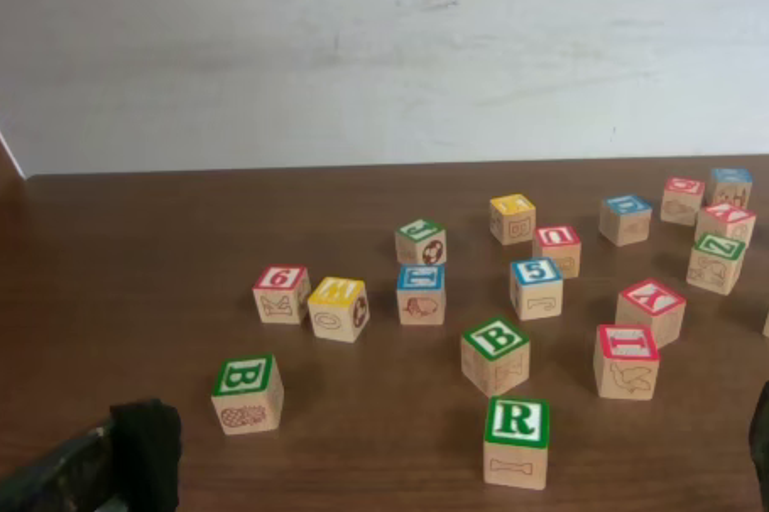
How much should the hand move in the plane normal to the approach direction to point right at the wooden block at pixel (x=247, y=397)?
To line the gripper up with the wooden block at pixel (x=247, y=397) in its own frame, it should move 4.2 inches to the left and 5.4 inches down.
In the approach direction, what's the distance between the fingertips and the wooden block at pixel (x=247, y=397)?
The forward distance from the fingertips along the gripper's pointing direction to the wooden block at pixel (x=247, y=397) is 6.0 inches.
